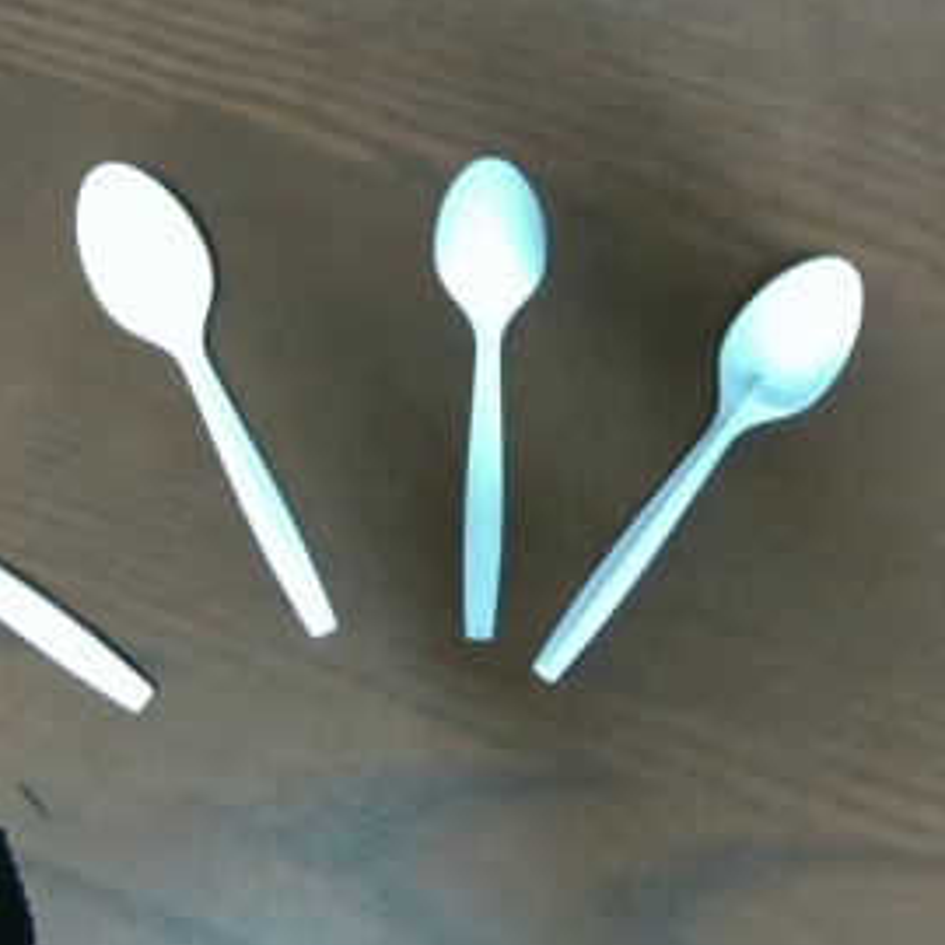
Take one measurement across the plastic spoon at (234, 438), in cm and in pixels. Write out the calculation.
Real size ≈ 16.9 cm
Endpoints: (99, 166), (330, 629)
Size in the image = √((330 − 99)² + (629 − 166)²) = 517 px
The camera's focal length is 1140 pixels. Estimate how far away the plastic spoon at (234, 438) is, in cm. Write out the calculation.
Distance from the camera = focal length × real size / size in the image = 1140 × 16.9 / 517 = 37.3 cm
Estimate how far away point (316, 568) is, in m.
0.352
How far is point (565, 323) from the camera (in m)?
0.381
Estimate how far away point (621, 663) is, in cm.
35.1
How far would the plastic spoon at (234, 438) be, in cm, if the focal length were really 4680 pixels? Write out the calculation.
Distance from the camera = focal length × real size / size in the image = 4680 × 16.9 / 517 = 153.0 cm
